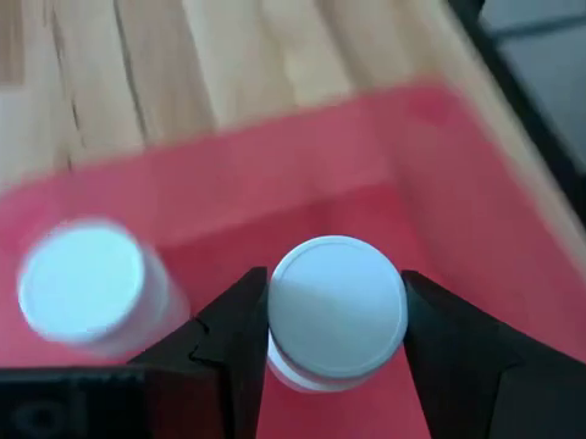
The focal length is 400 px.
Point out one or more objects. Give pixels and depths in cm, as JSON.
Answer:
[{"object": "white bottle", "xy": [336, 309], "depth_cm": 9.5}]

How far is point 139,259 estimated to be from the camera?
0.399ft

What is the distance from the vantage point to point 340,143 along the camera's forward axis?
160 mm

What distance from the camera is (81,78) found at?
23.7 centimetres

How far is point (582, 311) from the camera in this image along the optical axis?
0.14 meters

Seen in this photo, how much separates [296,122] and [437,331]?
10.0 cm

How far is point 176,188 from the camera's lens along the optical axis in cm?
14.6

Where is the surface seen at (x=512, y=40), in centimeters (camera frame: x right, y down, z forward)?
(89.4, -73.0, 158.1)

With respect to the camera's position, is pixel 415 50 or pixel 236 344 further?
pixel 415 50

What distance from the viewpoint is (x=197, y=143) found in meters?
0.15

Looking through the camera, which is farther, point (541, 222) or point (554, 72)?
point (554, 72)

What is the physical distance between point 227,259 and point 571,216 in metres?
0.20

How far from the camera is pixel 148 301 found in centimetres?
12.6

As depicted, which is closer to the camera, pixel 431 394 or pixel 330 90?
pixel 431 394

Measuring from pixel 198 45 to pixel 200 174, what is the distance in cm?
14.6

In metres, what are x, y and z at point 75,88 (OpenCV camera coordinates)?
(-0.127, -0.077, 0.234)

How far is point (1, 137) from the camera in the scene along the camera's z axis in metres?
0.22

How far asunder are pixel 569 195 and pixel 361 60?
0.15 meters
